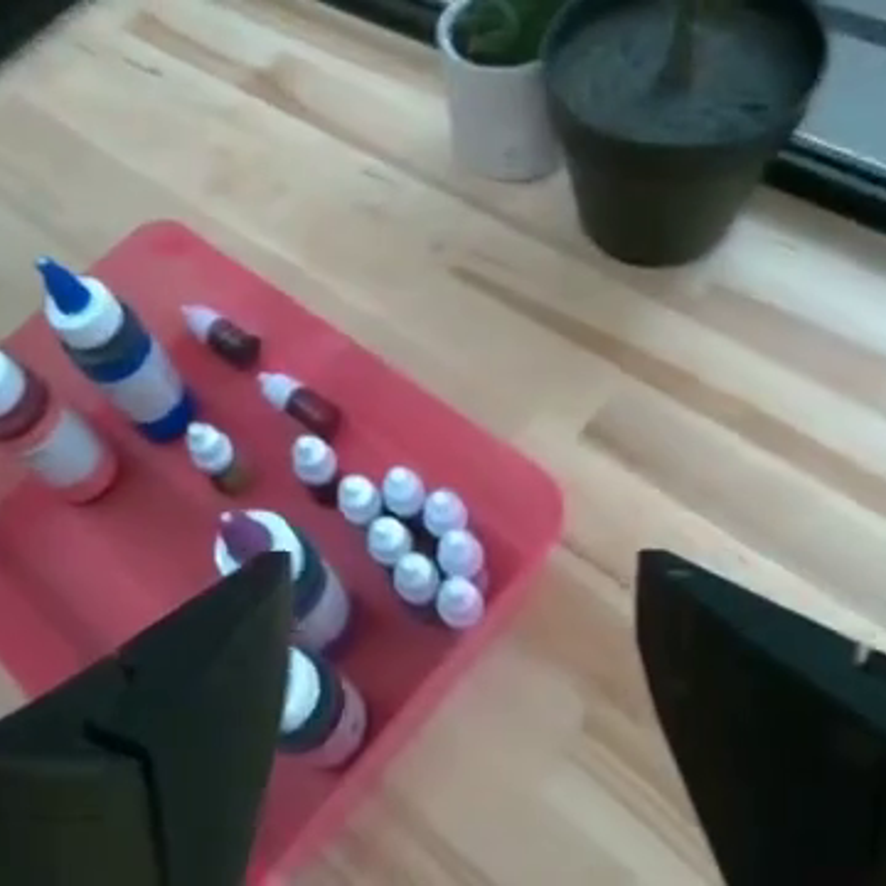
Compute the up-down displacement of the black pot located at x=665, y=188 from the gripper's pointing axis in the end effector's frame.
up: 3.9 centimetres
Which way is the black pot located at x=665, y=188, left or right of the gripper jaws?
right
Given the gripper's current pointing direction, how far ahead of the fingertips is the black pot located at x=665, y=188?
26.3 centimetres
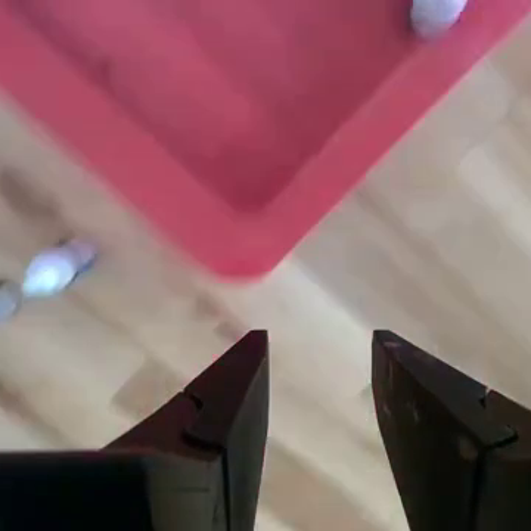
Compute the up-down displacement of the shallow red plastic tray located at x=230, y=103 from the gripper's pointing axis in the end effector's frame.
up: 4.9 centimetres
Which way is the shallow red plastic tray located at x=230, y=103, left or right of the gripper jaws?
left
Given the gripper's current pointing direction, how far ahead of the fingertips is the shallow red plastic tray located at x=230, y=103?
13.7 centimetres
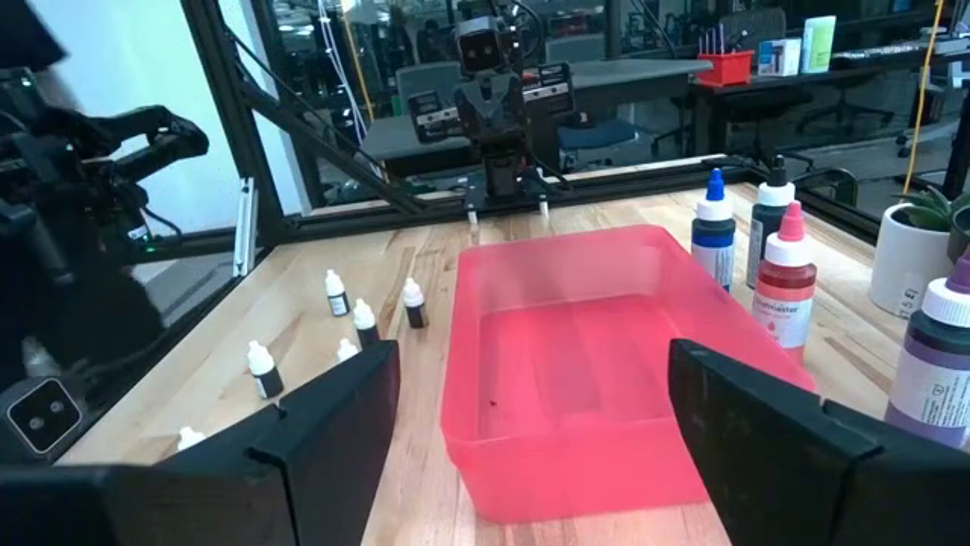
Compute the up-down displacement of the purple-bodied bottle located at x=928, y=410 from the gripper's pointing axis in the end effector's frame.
down: 10.1 centimetres
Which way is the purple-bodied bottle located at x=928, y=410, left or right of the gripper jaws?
right
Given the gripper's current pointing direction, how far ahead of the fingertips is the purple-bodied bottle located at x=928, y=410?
12.1 centimetres
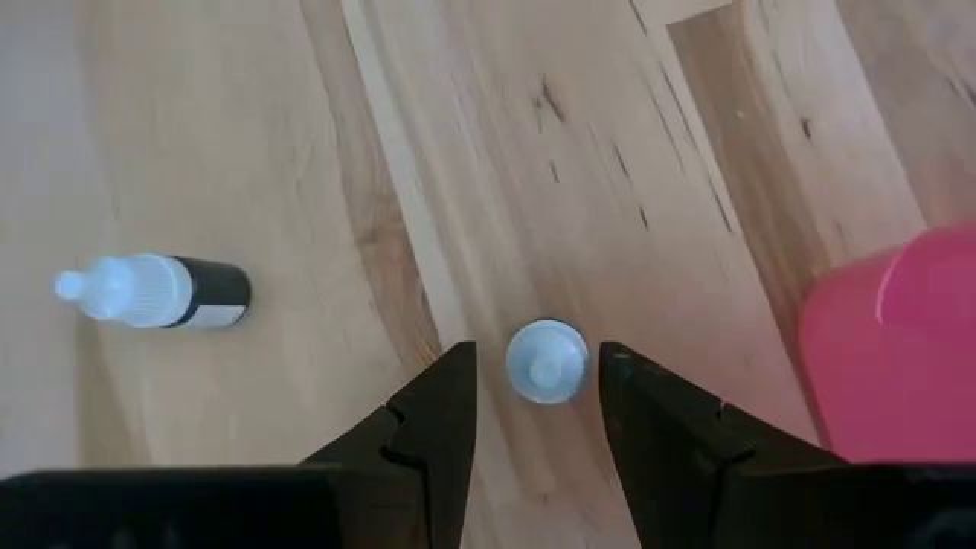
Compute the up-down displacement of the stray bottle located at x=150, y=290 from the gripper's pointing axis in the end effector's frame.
up: 1.3 centimetres
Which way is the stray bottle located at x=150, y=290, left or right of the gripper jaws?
left
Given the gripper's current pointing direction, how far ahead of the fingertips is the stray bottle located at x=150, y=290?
0.8 centimetres
